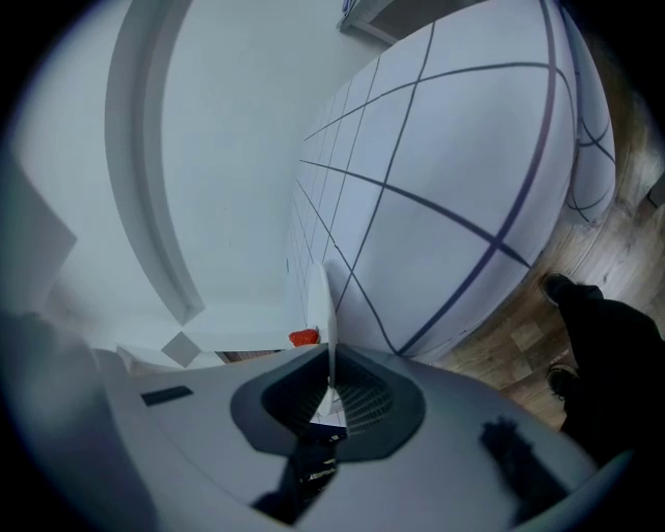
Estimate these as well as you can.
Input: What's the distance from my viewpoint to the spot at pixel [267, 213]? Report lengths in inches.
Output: 23.1 inches
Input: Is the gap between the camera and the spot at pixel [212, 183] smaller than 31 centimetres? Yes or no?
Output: no
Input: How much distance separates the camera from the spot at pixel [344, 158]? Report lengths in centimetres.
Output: 14.1 centimetres
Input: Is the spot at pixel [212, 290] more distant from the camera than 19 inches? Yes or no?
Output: yes
